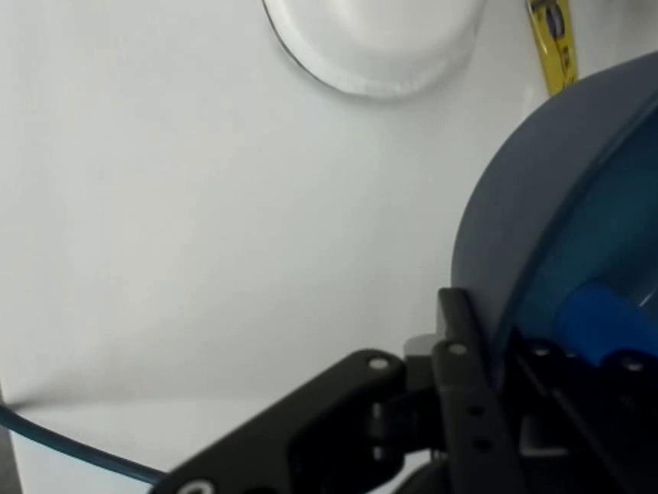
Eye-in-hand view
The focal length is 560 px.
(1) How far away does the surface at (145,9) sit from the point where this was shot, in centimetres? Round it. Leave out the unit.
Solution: 28
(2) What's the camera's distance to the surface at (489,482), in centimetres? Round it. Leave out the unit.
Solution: 8
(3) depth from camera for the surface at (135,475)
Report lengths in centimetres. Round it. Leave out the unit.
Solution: 36
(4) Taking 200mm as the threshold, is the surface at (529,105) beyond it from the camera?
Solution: Yes.
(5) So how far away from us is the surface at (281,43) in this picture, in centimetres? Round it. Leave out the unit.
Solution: 32
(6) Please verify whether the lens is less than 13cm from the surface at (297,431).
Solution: Yes.
